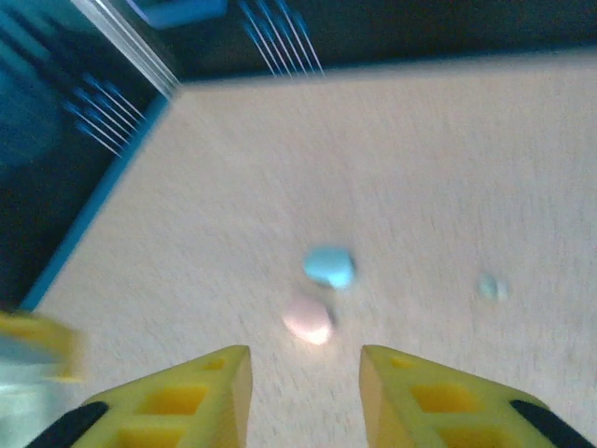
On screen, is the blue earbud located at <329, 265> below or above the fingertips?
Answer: The blue earbud located at <329, 265> appears above the fingertips in the photo.
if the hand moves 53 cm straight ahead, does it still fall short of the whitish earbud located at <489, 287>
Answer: nope
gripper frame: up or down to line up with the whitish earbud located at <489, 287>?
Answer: It's down in the gripper's frame.
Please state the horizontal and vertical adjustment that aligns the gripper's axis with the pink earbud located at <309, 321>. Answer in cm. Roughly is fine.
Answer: You'd move 1 cm right and 19 cm down.
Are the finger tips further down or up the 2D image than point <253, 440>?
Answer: The finger tips are further up in the 2D image.
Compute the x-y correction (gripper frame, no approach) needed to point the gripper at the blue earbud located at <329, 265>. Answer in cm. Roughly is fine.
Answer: It's 3 cm right and 15 cm down.
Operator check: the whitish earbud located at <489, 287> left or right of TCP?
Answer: Looks like right.
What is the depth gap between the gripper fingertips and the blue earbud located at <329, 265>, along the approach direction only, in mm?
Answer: Roughly 285 mm ahead of the tips.
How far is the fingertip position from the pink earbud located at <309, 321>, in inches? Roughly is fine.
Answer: Close to 12 in.
